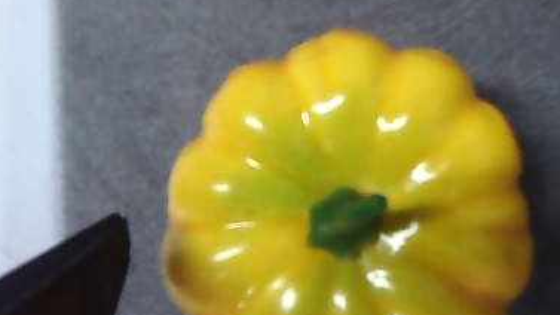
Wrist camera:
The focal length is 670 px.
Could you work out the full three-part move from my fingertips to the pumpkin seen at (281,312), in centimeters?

left 1.5 centimeters, then down 1.0 centimeters, then back 0.9 centimeters

